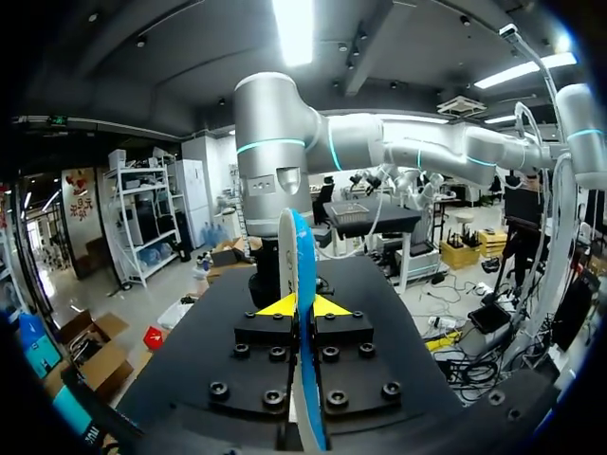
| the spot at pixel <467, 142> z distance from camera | 0.408 m |
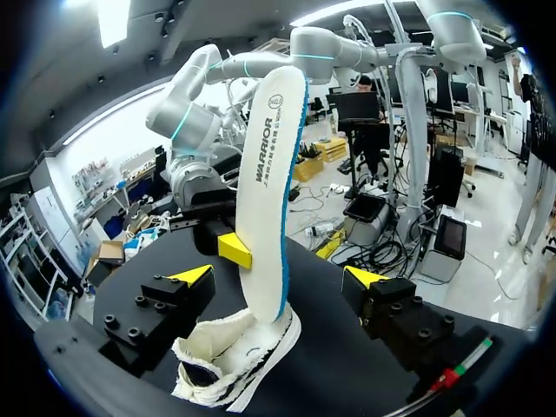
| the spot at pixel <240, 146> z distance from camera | 1.568 m |
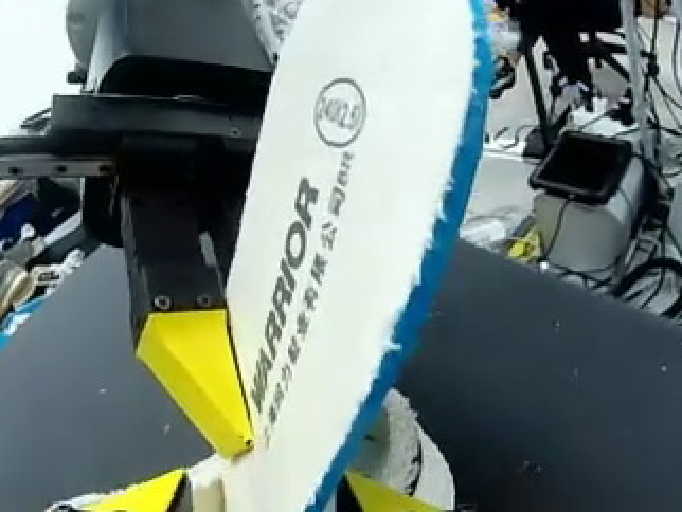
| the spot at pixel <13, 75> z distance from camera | 3.236 m |
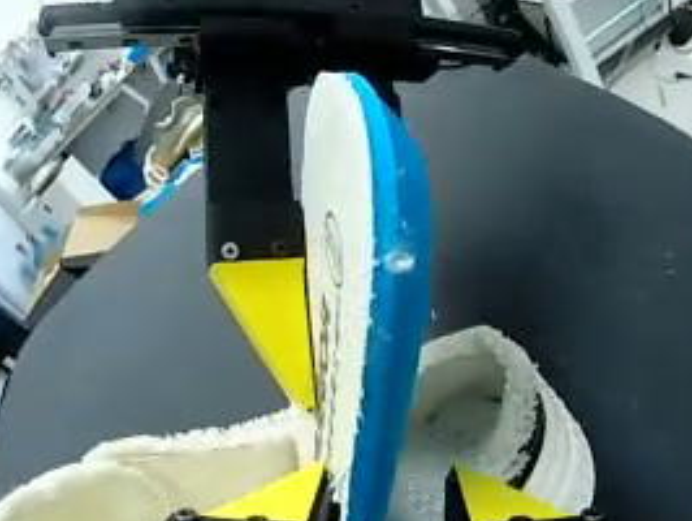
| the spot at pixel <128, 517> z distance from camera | 0.129 m |
